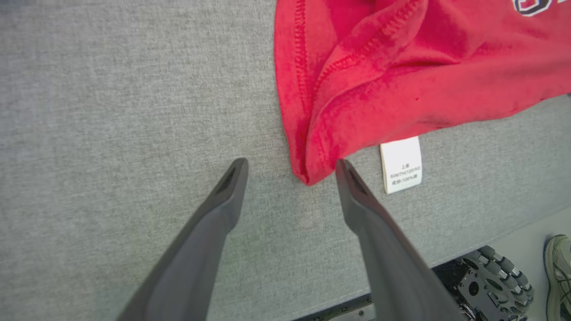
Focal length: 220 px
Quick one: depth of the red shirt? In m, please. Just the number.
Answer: 0.110
